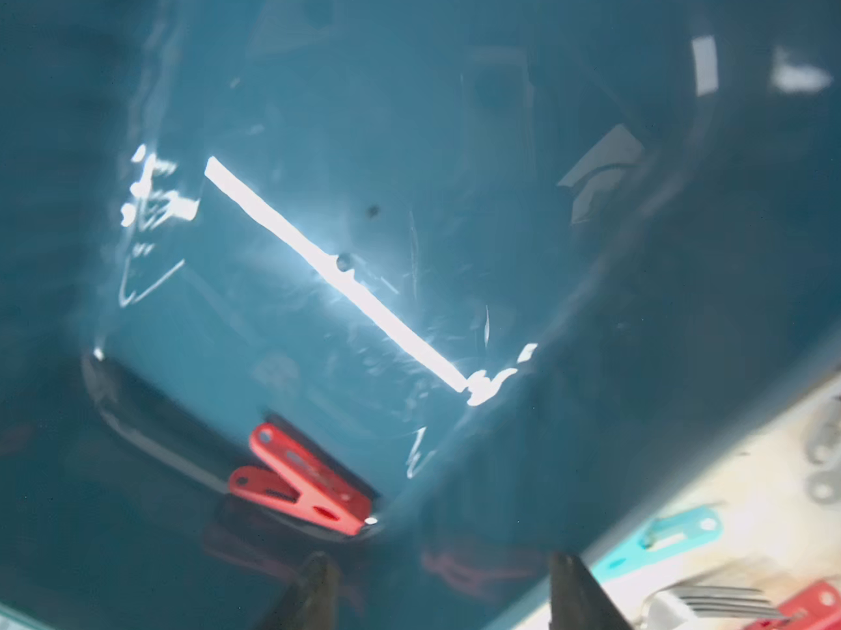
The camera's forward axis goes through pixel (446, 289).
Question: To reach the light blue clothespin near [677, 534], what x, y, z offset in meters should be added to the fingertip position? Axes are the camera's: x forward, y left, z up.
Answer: (0.084, -0.094, -0.037)

